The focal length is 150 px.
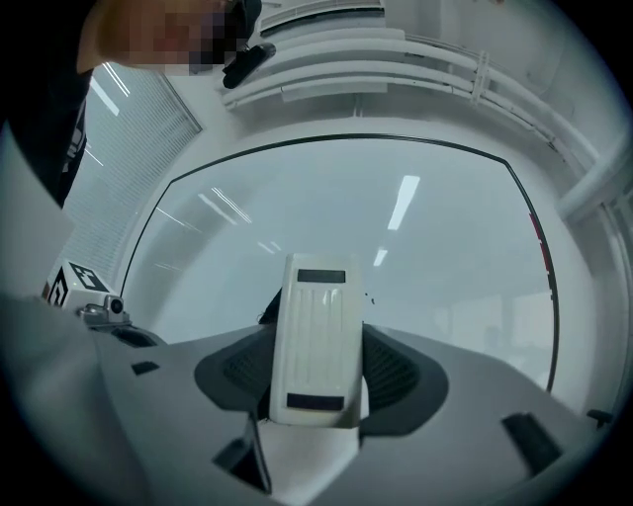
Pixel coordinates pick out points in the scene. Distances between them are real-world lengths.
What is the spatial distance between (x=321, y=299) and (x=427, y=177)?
0.899 ft

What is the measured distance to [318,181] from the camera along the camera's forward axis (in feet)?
0.826

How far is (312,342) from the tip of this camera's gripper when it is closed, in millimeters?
28

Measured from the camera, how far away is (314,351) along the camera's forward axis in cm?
7.6

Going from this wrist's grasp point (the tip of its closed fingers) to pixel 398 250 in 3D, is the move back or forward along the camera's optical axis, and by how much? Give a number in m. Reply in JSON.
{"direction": "forward", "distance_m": 0.071}

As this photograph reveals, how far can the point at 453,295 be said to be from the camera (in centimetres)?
14.1

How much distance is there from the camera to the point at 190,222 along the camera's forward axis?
0.303 m

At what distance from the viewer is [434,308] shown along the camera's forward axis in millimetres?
142

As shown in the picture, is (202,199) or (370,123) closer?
(202,199)

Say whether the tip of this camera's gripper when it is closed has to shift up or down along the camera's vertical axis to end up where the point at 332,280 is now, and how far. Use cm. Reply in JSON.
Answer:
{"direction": "up", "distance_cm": 3.5}

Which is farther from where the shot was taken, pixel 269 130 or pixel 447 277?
pixel 269 130

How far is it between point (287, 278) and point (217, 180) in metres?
0.422

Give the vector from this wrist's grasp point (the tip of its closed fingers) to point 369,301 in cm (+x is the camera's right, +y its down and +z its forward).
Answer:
(6.6, 0.4, 5.6)

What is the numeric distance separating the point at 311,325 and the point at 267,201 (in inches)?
9.52

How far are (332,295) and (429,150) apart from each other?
1.167 ft

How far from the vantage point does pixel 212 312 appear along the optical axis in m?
0.199

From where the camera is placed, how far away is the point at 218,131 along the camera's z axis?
947mm

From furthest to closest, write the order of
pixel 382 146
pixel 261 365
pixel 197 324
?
pixel 382 146
pixel 197 324
pixel 261 365

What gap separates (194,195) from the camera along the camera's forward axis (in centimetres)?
35.5

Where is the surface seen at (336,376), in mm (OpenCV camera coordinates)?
(11, 69, 69)

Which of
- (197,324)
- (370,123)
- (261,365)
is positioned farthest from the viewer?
(370,123)

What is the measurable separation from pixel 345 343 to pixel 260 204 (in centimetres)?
26.3

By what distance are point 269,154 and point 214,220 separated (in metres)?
0.212

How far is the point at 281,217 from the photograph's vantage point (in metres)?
0.237

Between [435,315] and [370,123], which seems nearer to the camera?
[435,315]

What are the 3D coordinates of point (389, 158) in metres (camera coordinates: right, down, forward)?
(0.135, -0.178, 0.241)

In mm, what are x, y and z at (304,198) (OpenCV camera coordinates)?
(-23, -91, 243)
